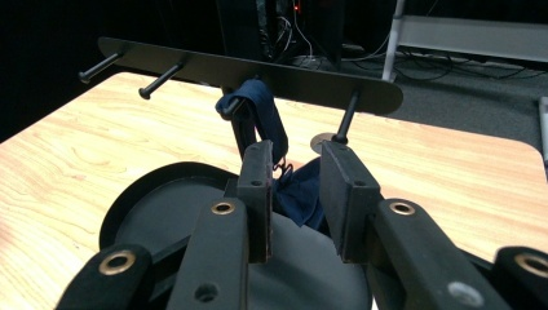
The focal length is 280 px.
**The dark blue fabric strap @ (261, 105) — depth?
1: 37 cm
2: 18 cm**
2

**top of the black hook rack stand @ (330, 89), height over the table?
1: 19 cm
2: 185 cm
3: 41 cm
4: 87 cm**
1

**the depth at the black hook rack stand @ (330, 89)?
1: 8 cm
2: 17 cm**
2

